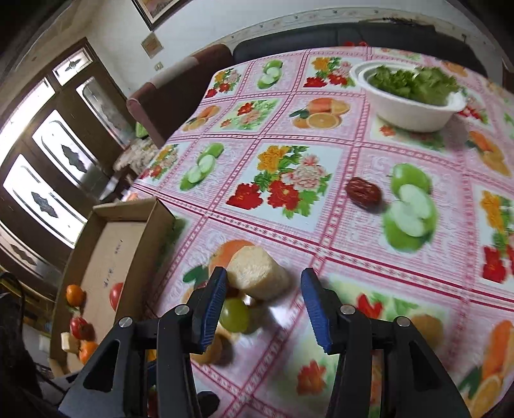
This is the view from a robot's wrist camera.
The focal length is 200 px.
If this image were projected onto a thin screen and watched from behind the screen, would the orange fruit seen at (320, 121) appear to the right or left of the green grape seen at (234, 318)?
A. left
B. right
A. left
To wedge a folded napkin into the gap between the green grape seen at (234, 318) and the wrinkled dark-red date seen at (363, 192), which side of the wrinkled dark-red date seen at (363, 192) should it go against, from the camera's view: right or left?
A. left
B. right
A. left
If you sort the wrinkled dark-red date seen at (363, 192) and the pale beige fruit chunk seen at (254, 273) by negative x ascending, which is at index 0, the wrinkled dark-red date seen at (363, 192) or the pale beige fruit chunk seen at (254, 273)?
A. the pale beige fruit chunk
B. the wrinkled dark-red date
B. the wrinkled dark-red date
